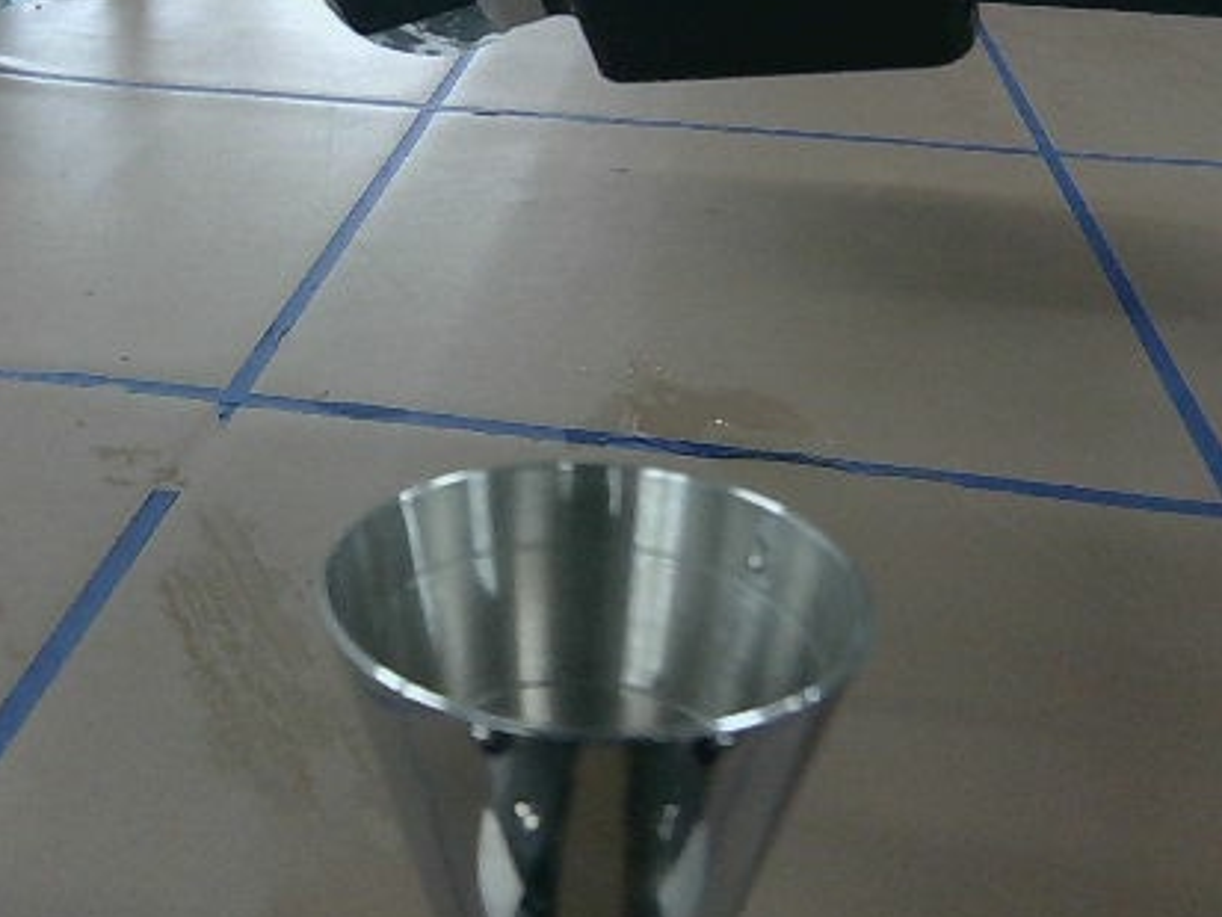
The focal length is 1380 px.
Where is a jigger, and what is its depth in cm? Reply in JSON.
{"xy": [569, 755], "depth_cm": 18.3}
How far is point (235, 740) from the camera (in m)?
0.403
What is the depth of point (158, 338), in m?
0.625
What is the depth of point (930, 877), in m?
0.362
